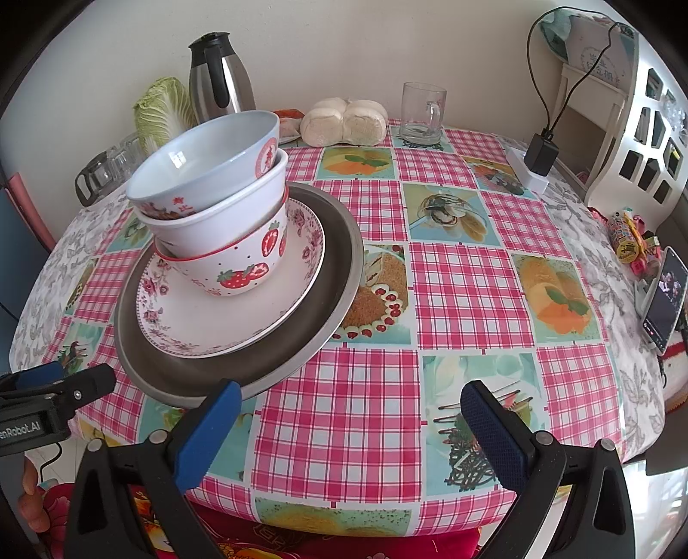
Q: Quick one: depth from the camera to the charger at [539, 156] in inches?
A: Somewhere near 11.9 in.
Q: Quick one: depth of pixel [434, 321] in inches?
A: Somewhere near 8.9 in.
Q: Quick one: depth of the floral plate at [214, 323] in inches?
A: Somewhere near 7.4 in.
